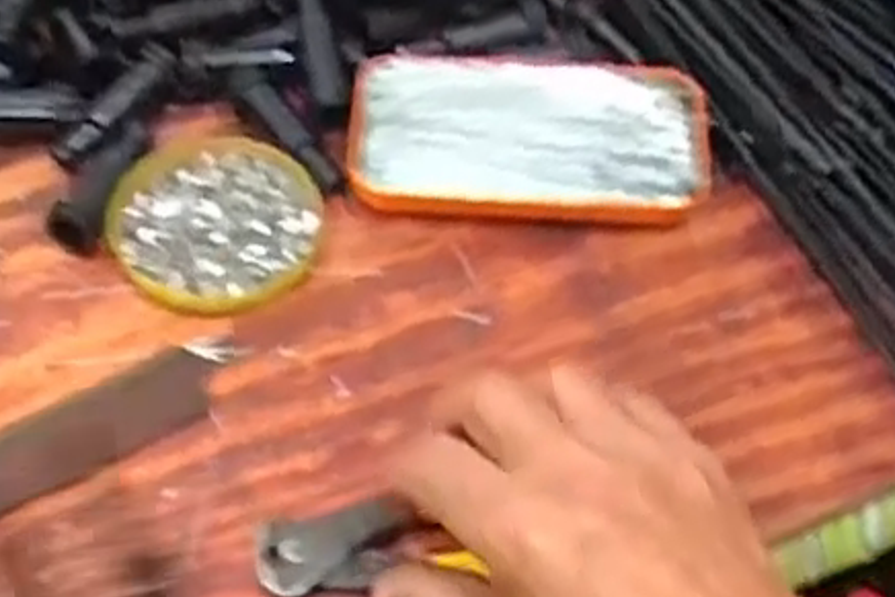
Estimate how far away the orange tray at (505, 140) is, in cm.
53.4
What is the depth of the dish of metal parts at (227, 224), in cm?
52.3
